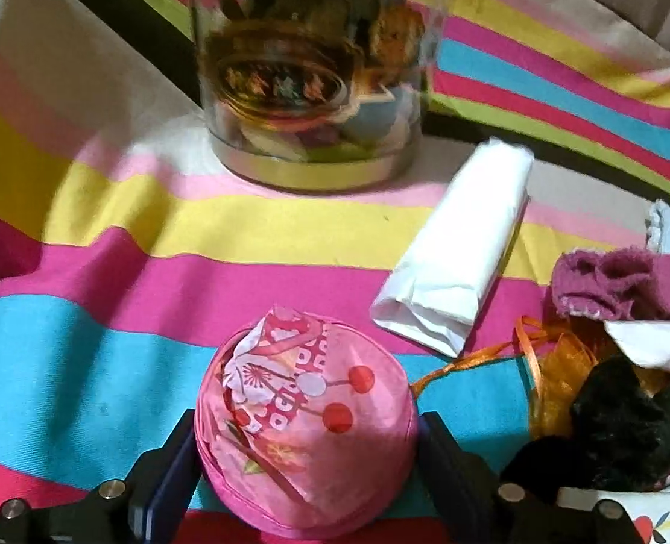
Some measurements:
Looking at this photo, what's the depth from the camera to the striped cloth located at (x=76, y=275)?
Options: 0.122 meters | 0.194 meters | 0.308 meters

0.122 meters

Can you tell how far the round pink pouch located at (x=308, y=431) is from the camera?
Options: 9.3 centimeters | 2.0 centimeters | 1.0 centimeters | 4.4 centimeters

9.3 centimeters

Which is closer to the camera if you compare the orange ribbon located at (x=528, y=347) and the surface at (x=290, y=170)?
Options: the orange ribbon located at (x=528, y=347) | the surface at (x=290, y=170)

the orange ribbon located at (x=528, y=347)

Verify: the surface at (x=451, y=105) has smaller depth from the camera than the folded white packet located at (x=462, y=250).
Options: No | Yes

No

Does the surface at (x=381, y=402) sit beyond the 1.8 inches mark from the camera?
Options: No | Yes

Yes

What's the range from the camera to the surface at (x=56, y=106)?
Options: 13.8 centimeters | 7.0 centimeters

13.8 centimeters

